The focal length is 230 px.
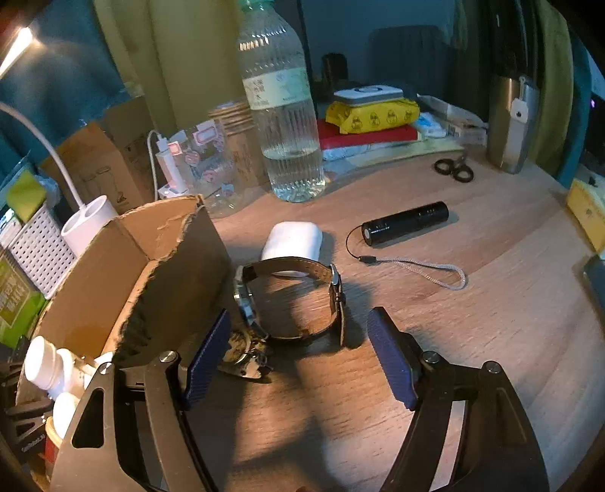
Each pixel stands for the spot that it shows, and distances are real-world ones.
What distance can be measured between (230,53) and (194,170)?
223 mm

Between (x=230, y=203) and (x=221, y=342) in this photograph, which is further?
(x=230, y=203)

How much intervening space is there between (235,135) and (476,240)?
0.27 metres

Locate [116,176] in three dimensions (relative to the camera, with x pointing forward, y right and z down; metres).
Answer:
(0.231, -0.246, -0.095)

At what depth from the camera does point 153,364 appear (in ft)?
0.21

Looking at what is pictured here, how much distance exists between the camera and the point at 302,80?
0.17 m

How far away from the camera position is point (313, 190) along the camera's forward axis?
0.25 meters

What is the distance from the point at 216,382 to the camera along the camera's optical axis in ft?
0.41

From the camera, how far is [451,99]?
513mm

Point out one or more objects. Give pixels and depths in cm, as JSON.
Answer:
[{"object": "tabletop", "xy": [491, 322], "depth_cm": 11.7}, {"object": "wristwatch", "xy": [291, 299], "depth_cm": 16.6}]

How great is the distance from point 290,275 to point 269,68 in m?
0.17

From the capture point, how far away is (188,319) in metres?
0.13

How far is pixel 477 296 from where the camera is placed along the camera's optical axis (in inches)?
5.31

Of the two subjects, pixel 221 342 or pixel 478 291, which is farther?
pixel 478 291

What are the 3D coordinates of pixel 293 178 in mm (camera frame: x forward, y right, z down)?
(236, -6, -72)

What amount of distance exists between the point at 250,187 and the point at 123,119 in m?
0.21

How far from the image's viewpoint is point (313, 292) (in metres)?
0.17

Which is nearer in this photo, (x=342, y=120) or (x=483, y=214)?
(x=483, y=214)
